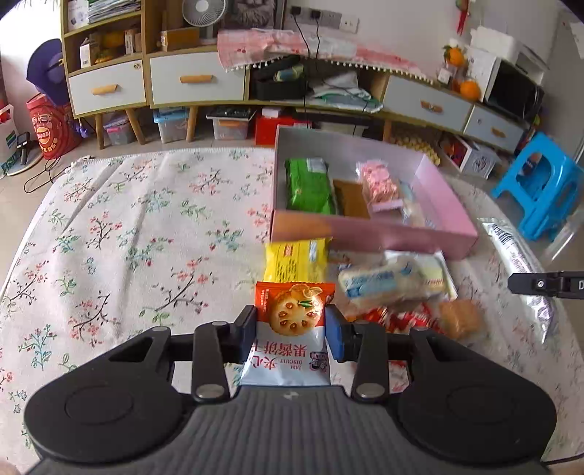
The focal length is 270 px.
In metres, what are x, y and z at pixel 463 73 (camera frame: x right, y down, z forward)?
(0.840, -0.842, 0.903)

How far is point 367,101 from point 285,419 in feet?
3.65

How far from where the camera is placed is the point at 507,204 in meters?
1.09

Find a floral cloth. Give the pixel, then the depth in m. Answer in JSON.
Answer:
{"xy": [128, 234], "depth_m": 0.261}

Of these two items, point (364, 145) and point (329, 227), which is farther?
point (364, 145)

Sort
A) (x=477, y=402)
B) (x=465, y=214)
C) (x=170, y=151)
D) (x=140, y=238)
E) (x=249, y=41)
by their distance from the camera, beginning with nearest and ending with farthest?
(x=477, y=402), (x=140, y=238), (x=465, y=214), (x=170, y=151), (x=249, y=41)

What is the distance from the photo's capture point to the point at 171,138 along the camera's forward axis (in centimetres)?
102.3

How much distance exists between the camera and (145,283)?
22.8 centimetres

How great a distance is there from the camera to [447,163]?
1.23 m

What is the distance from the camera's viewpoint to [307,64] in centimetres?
91.5

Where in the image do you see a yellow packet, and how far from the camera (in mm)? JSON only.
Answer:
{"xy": [296, 258], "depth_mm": 235}

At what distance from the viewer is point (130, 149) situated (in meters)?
0.97

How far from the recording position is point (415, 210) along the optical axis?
31.5cm

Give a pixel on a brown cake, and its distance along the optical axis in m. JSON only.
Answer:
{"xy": [460, 322], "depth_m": 0.220}

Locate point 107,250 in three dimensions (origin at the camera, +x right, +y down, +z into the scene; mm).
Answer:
(-195, 2, 245)

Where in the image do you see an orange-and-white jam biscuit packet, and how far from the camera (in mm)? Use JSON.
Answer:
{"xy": [292, 322], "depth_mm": 145}

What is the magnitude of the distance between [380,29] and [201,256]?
1.32 metres

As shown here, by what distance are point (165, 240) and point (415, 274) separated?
10.16 inches

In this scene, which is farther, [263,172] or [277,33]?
[277,33]

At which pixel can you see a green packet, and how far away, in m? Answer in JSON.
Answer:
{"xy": [308, 186], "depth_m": 0.274}

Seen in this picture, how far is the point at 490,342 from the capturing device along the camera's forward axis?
22.7 cm

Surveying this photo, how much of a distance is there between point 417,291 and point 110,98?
1188mm

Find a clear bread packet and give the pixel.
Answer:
(391, 280)
